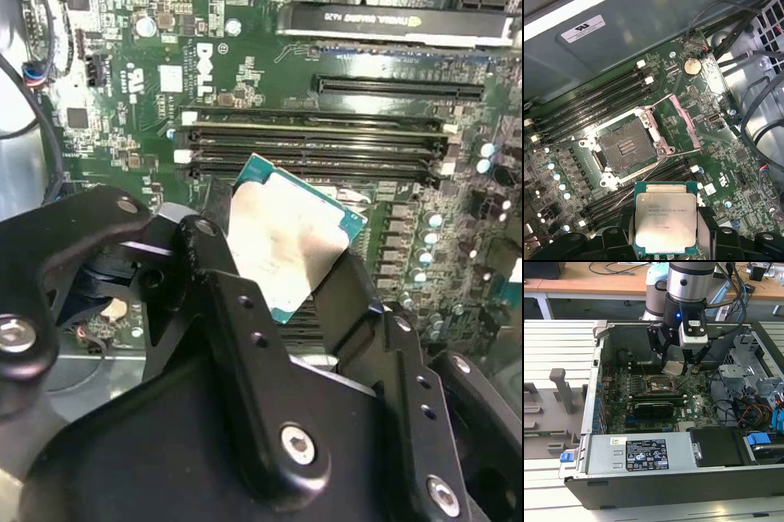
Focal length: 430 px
What is the depth value of the cpu seen at (x=283, y=241)? Give it in cm. Return JSON.
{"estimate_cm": 14.6}
Measure how far pixel (x=323, y=387) and the cpu seen at (x=283, y=241) are from each other. Give it in cm. Return JSON.
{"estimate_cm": 6.7}
Compared to pixel (x=192, y=465), how much farther from the lens is pixel (x=158, y=336)? Give it in cm. Return JSON.
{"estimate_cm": 4.4}
How far is pixel (x=401, y=467) from me, looking through this camera? Give it in cm. Return JSON.
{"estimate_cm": 7.2}
Estimate, in the real 3D scene, the distance from pixel (x=24, y=482) to pixel (x=192, y=465). Give it in cm. Return JSON.
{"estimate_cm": 2.1}
distance from pixel (x=401, y=467) to pixel (x=442, y=500)? Give it in cm. Return JSON.
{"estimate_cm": 0.7}
Looking at this photo, what's the depth of pixel (x=24, y=482)? Give it in cm. Return JSON.
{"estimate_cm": 5.3}
Can you measure pixel (x=446, y=452) to pixel (x=158, y=336)? Give it in cm. Return JSON.
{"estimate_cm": 6.6}
